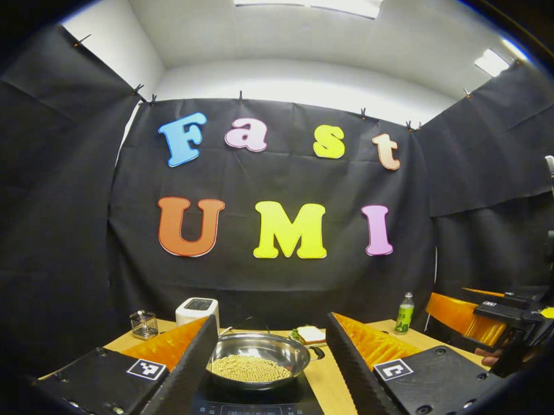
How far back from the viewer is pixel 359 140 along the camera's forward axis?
114.5 cm

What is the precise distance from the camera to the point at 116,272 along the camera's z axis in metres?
0.786

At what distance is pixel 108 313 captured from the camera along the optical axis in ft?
2.166

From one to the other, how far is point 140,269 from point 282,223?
2.364 feet

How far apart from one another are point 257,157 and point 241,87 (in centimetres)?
92.7

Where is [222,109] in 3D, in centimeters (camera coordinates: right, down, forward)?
(-31.2, -65.2, 112.2)

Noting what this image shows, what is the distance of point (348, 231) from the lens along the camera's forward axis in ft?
3.320

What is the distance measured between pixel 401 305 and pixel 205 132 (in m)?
1.297

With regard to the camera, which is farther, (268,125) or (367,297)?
(268,125)

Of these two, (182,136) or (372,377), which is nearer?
(372,377)

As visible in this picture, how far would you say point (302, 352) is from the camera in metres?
0.399

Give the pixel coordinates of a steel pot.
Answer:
(257, 361)

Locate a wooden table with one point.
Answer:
[331,410]

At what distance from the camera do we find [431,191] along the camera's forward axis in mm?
1044

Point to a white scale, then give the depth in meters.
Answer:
(198,310), 0.603 meters

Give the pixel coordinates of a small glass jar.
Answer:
[144, 325]

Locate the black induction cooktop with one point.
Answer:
(252,405)

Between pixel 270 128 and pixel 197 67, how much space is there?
1.337 metres

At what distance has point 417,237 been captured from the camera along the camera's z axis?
998 mm

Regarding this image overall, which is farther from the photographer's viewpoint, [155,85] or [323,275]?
[155,85]

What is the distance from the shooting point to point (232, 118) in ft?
3.644

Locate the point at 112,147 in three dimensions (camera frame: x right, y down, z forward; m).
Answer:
(-0.829, -0.370, 0.831)
